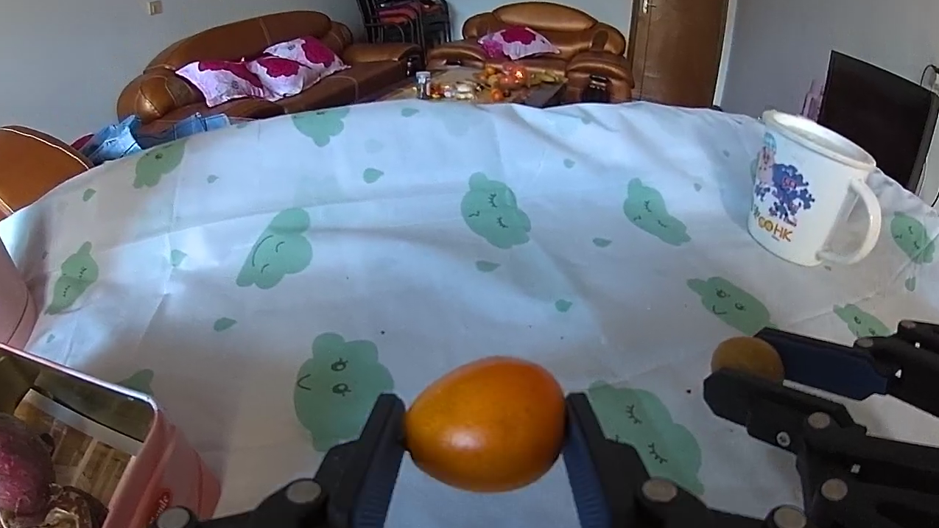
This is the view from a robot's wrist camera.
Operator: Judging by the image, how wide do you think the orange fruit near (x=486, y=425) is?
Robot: Approx. 3.8 cm
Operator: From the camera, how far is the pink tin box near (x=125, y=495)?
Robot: Approx. 9.0 cm
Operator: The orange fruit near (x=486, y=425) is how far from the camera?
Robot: Approx. 9.6 cm
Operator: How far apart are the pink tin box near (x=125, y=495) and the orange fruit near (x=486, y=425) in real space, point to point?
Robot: Approx. 10.9 cm
